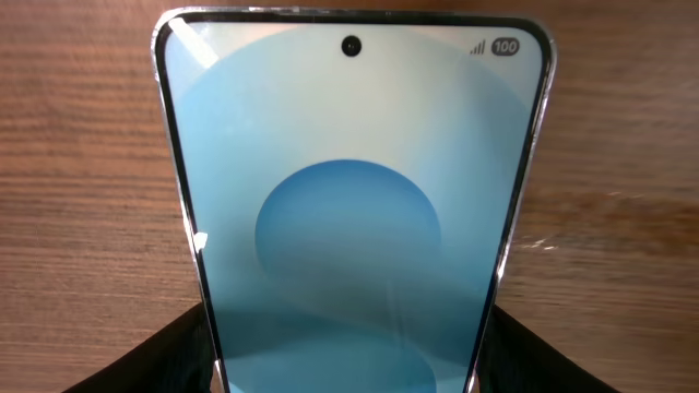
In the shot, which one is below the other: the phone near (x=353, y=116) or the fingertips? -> The fingertips.
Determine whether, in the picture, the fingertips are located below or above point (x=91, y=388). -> Above.
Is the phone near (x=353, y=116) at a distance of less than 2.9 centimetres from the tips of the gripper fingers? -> No.
